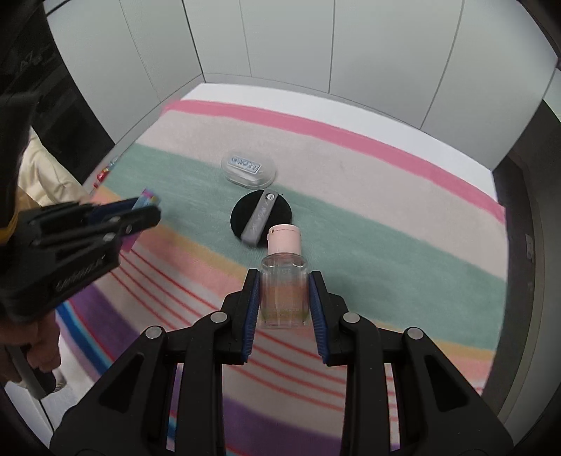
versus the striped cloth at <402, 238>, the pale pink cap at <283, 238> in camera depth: closer
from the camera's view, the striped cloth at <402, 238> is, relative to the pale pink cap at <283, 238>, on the right.
